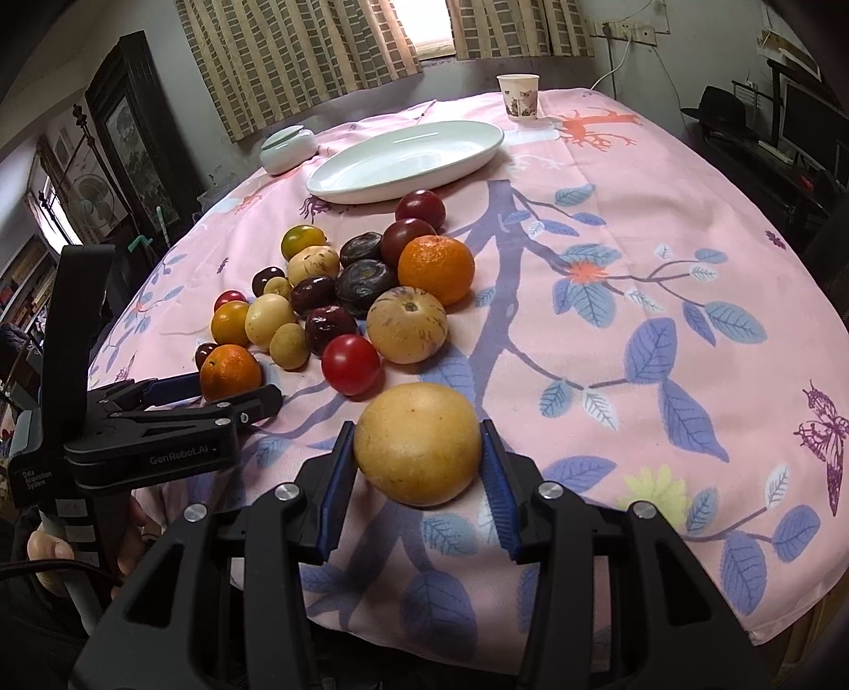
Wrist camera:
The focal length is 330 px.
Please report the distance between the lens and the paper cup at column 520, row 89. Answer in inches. about 15 inches
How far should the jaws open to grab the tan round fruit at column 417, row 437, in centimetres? about 4 centimetres
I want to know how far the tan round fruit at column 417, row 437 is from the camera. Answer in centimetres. about 10 centimetres
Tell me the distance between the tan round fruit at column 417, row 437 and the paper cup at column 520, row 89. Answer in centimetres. about 56 centimetres
